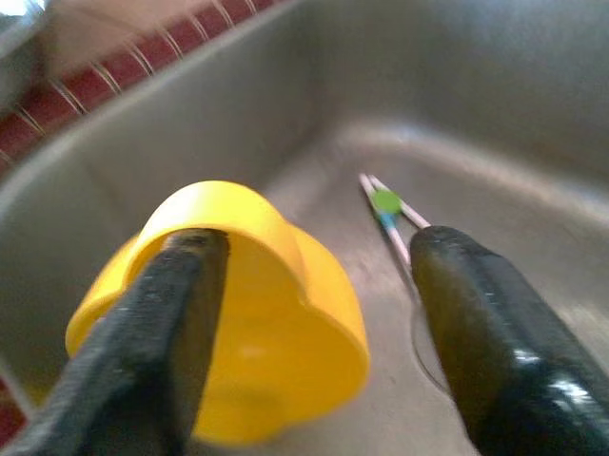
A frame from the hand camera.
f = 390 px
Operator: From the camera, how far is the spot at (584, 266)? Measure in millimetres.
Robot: 278 millimetres
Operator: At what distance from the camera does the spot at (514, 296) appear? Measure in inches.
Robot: 2.5 inches
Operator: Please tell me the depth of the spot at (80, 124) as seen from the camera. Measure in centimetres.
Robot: 17.7 centimetres
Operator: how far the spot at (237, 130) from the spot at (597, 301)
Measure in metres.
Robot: 0.275 metres
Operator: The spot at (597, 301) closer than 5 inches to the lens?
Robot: Nope
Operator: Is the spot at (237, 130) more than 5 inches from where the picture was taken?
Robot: Yep
